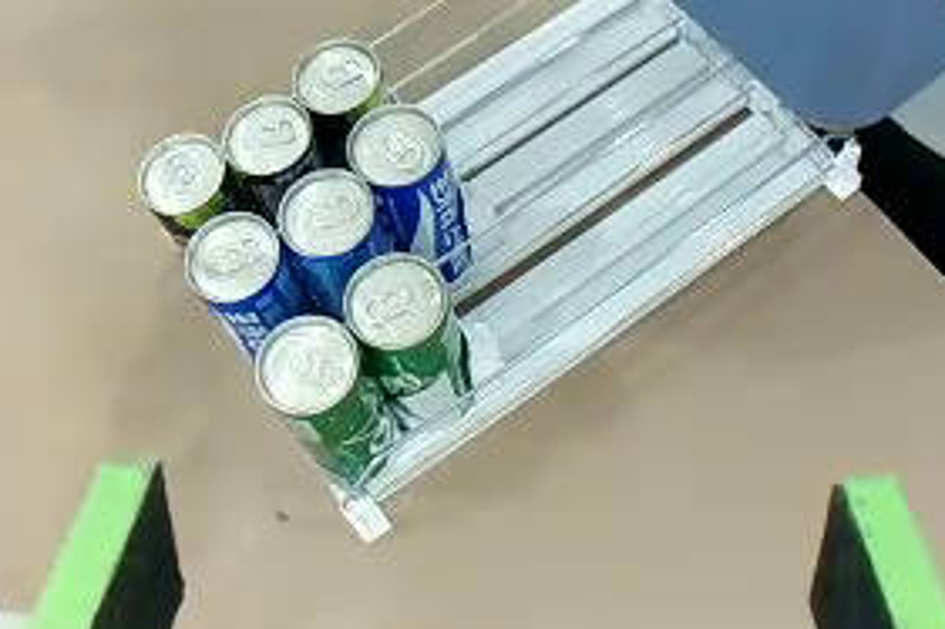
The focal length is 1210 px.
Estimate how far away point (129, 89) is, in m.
0.86
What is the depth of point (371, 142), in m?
0.65
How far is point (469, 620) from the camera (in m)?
0.65
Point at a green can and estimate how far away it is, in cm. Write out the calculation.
Position in the image: (398, 311)
Endpoints: (363, 356), (455, 322)
Size in pixels = √((455 − 363)² + (356 − 322)²) = 98 px
Real size ≈ 4.9 cm
Depth = focal length × real size ÷ size in pixels = 1210 × 4.9 ÷ 98 = 60.5 cm
